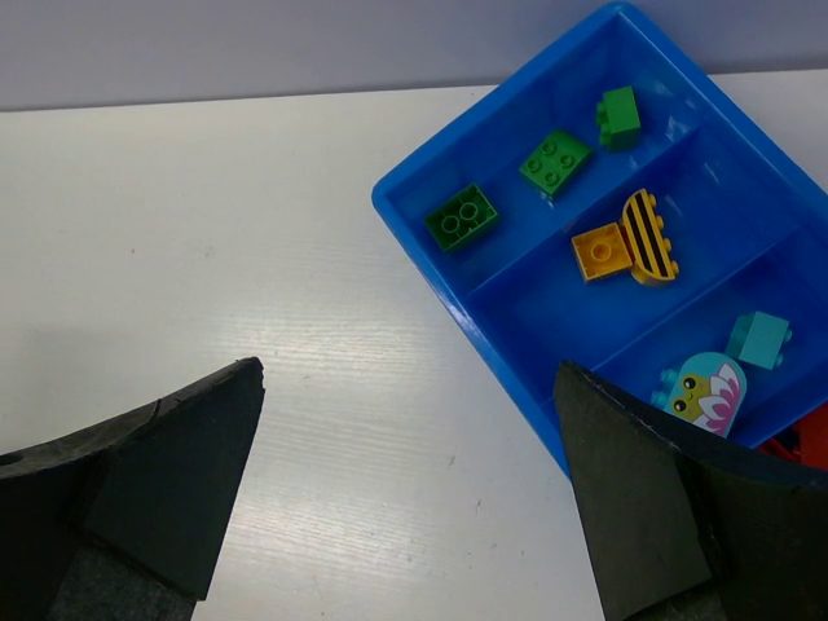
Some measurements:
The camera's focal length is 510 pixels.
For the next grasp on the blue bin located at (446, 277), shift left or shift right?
Right.

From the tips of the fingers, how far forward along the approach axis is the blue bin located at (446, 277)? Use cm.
13.0 cm.

